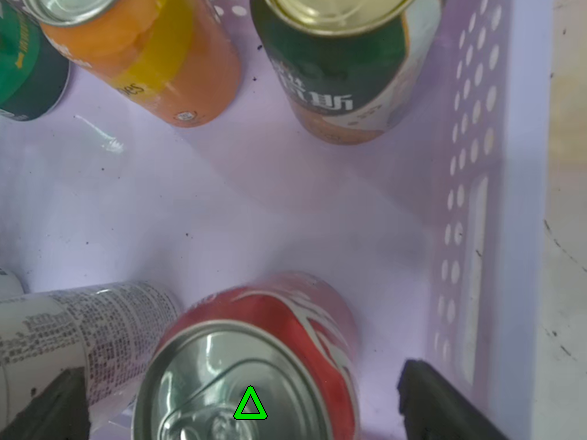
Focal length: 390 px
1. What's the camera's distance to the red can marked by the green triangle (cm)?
9.7 centimetres
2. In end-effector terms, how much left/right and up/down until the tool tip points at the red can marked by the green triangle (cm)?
0.2 centimetres right, 0.5 centimetres down
